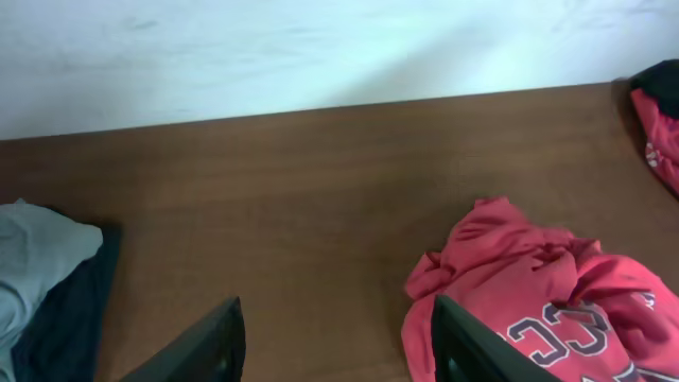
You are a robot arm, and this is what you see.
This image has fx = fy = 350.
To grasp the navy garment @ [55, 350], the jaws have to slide left.
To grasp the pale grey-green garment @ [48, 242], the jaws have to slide left.
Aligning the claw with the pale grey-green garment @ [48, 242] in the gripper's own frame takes 32 cm to the left and 14 cm down.
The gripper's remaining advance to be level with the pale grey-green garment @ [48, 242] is 24 cm.
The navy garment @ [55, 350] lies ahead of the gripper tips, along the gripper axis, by 17 cm.
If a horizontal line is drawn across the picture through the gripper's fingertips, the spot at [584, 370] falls below it.
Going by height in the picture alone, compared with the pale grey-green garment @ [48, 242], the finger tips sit lower.
